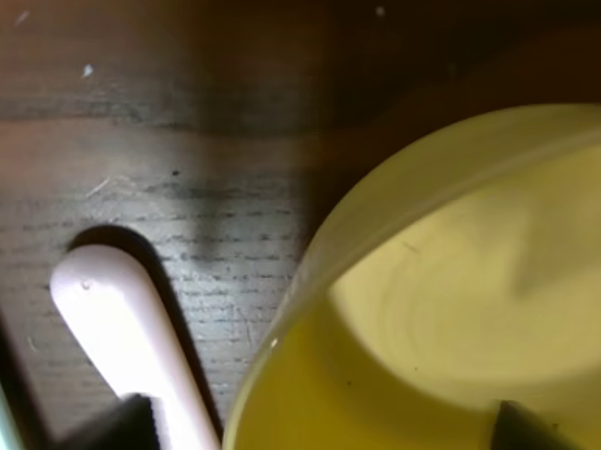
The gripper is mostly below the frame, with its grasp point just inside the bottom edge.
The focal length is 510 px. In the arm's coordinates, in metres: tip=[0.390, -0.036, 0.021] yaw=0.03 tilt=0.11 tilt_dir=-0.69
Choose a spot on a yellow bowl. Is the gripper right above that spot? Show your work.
Yellow bowl: pixel (558, 266)
Spot straight below the gripper: (309, 369)
Gap right in the image ≈ 0.059 m
Gap up in the image ≈ 0.018 m
Image right, in the arm's axes = (cos(yaw), sin(yaw)) = (cos(0.03), sin(0.03)) = (1.000, 0.030)
Image up, in the arm's axes = (-sin(yaw), cos(yaw)) = (-0.030, 1.000)
Move = gap right × image right + gap up × image up = 0.059 × (1.000, 0.030) + 0.018 × (-0.030, 1.000) = (0.058, 0.020) m
Target = tip + move = (0.390, -0.036) + (0.058, 0.020) = (0.448, -0.016) m
Distance to move = √(0.058² + 0.020²) = 0.061 m
Lined up (within 0.02 m)? 0.061 ≥ 0.02, so no
